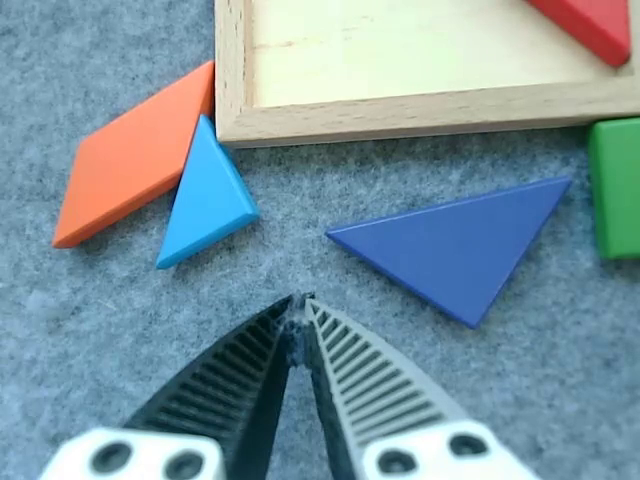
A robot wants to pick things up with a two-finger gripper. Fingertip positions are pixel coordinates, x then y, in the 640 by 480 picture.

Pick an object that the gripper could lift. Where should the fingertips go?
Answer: [[430, 166], [476, 365]]

